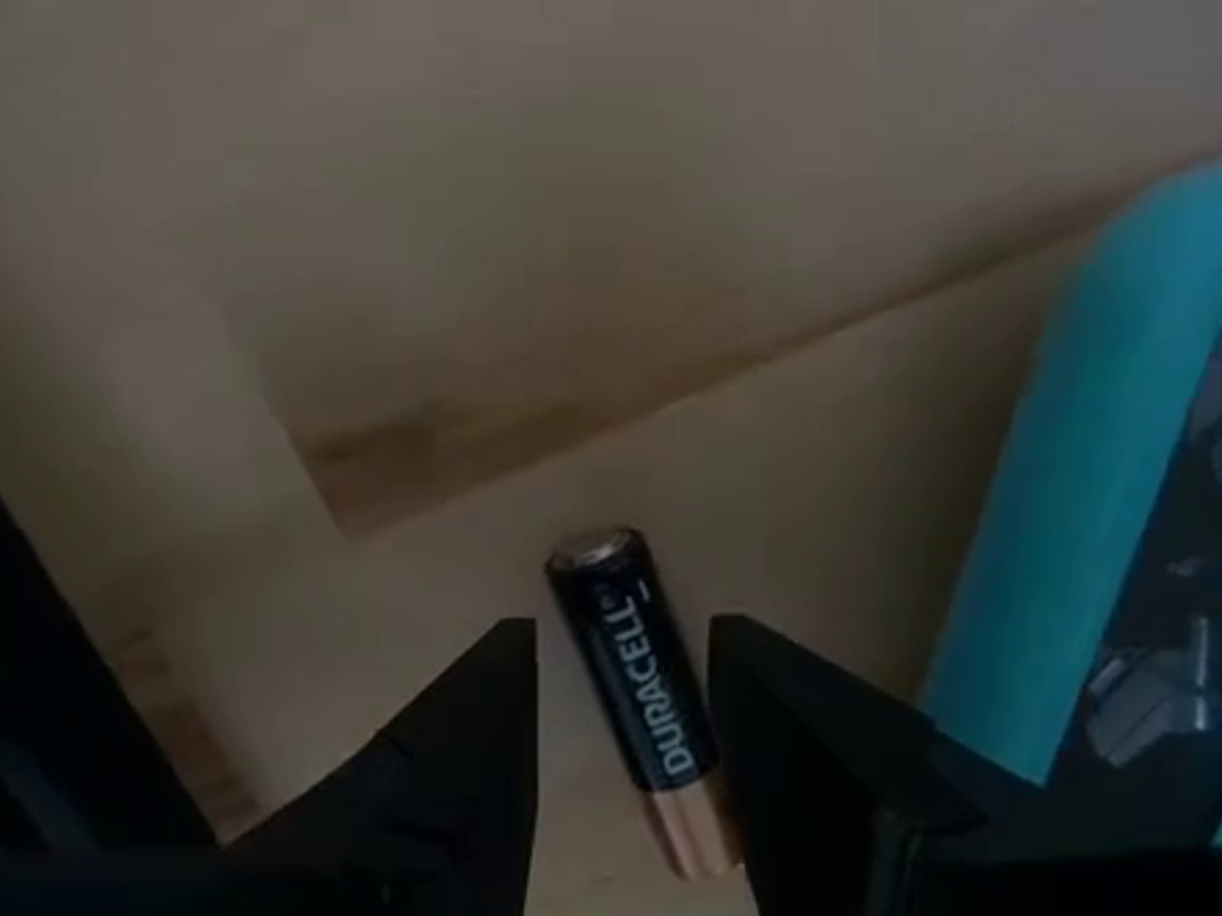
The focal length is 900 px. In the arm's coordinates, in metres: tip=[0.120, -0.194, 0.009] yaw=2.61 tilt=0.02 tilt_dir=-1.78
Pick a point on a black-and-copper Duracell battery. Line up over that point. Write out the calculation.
Black-and-copper Duracell battery: at (599, 564)
Spot straight below the gripper: (605, 611)
Gap right in the picture ≈ 0.000 m
Gap up in the picture ≈ 0.007 m
Picture right, in the arm's axes = (cos(yaw), sin(yaw)) = (cos(2.61), sin(2.61)) = (-0.862, 0.507)
Picture up, in the arm's axes = (-sin(yaw), cos(yaw)) = (-0.507, -0.862)
Move = gap right * picture right + gap up * picture up = 0.000 * (-0.862, 0.507) + 0.007 * (-0.507, -0.862) = (-0.004, -0.006) m
Target = tip + move = (0.120, -0.194) + (-0.004, -0.006) = (0.116, -0.200) m
Length of the move = sqrt((-0.004)^2 + (-0.006)^2) = 0.007 m
Lined up before moving (within 0.02 m)? 0.007 < 0.02, so yes
